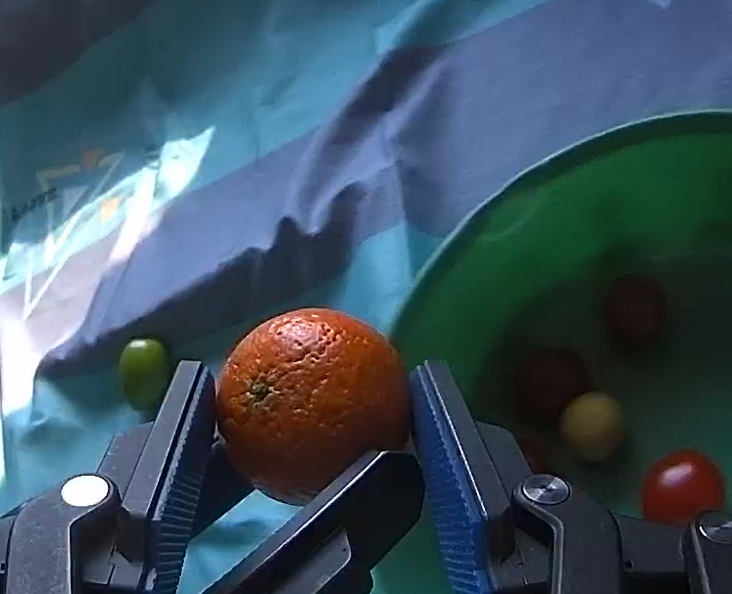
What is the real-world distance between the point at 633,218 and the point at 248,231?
234mm

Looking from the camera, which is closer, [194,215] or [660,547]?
[660,547]

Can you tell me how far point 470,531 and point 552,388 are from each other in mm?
159

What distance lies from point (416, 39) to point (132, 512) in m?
0.383

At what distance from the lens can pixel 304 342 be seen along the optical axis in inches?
4.68

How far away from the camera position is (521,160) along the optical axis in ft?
1.030

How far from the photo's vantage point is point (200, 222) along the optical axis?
43.6cm

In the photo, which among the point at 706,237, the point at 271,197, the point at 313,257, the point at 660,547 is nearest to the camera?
the point at 660,547

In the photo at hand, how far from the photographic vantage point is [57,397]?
39.5cm

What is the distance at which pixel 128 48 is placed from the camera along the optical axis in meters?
0.561

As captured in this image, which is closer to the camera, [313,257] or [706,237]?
[706,237]

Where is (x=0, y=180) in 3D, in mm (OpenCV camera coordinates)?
(-431, -128, 611)

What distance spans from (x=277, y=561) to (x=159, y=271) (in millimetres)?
350

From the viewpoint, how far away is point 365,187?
318 millimetres

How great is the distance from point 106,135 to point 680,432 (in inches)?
23.42

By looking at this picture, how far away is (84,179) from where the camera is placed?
0.588 meters

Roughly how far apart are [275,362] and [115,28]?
587 millimetres

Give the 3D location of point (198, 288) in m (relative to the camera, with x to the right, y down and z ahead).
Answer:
(-0.102, -0.004, 0.361)

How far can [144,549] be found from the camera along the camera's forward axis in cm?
7.5

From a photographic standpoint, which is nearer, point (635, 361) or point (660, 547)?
point (660, 547)

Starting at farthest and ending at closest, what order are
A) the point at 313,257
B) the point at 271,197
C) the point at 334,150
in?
the point at 271,197
the point at 334,150
the point at 313,257

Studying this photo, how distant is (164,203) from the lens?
48.1 cm

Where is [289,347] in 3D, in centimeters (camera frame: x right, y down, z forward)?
(-1.5, 1.0, 11.8)
